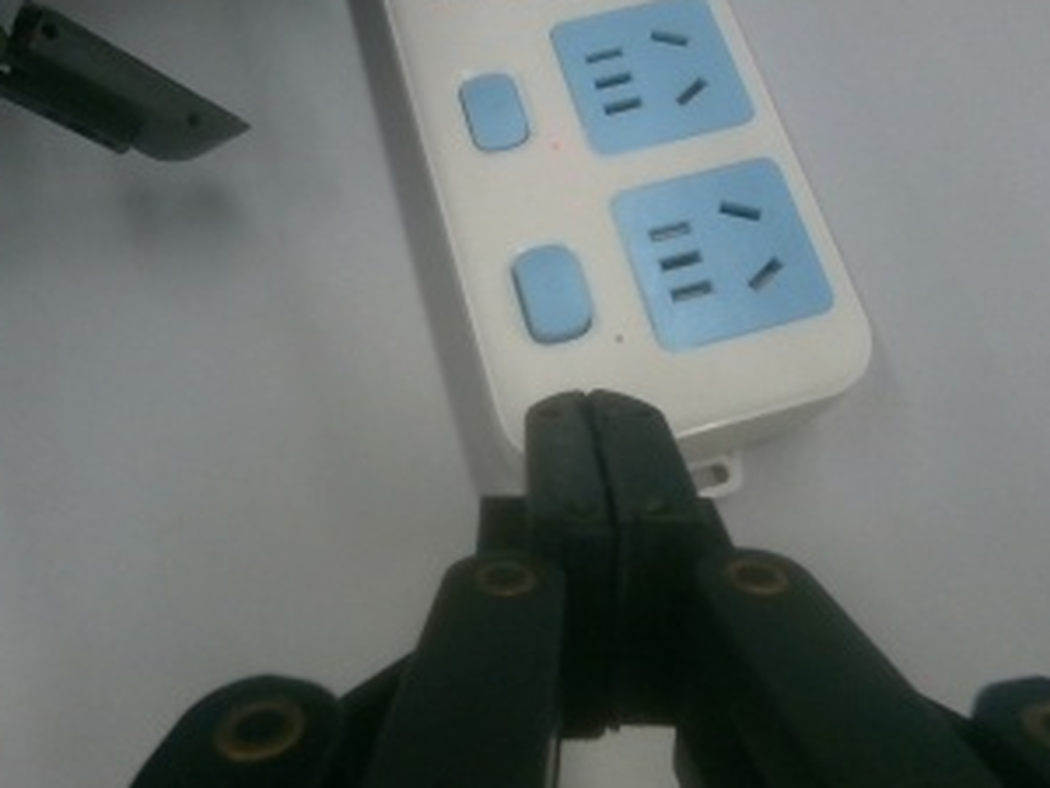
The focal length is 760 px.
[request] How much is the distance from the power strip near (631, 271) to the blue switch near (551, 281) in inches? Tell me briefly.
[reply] Estimated: 0.6 inches.
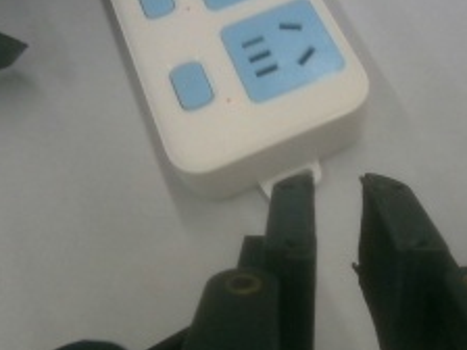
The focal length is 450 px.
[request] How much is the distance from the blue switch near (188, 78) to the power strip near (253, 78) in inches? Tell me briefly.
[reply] Estimated: 0.9 inches.
